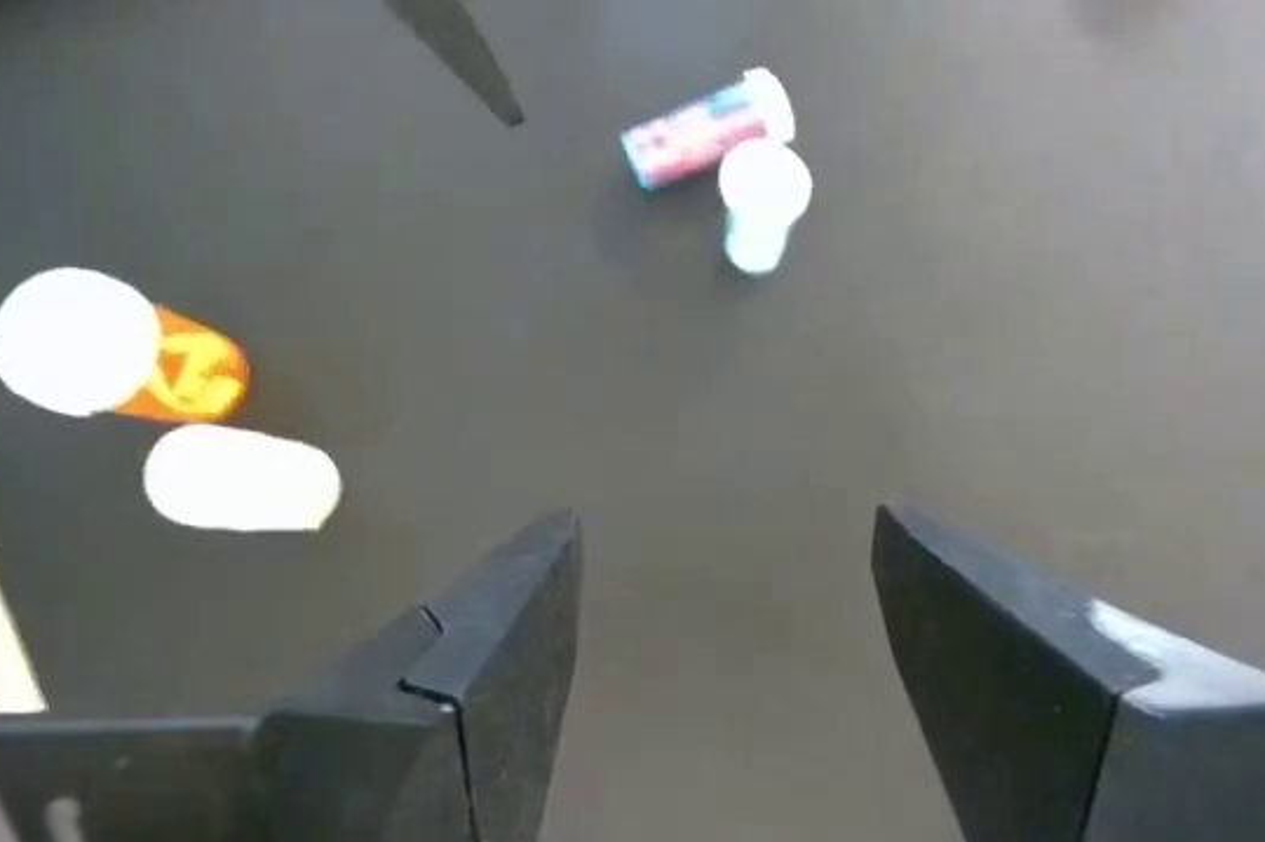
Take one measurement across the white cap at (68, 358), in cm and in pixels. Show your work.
Real size ~ 4.6 cm
Endpoints: (48, 409), (102, 274)
Size in pixels = sqrt((102 - 48)**2 + (409 - 274)**2) = 145 px
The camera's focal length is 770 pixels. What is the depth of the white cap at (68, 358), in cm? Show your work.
Depth = focal length * real size / size in pixels = 770 * 4.6 / 145 = 24.4 cm
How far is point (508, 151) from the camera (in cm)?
31.6
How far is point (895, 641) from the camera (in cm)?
9.9
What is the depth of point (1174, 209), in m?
0.301
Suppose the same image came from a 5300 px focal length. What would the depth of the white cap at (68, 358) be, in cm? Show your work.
Depth = focal length * real size / size in pixels = 5300 * 4.6 / 145 = 168.1 cm
